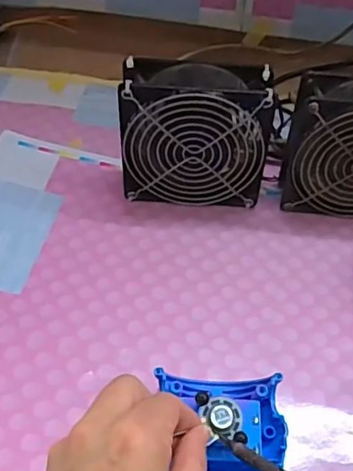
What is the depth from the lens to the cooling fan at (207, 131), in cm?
46.0
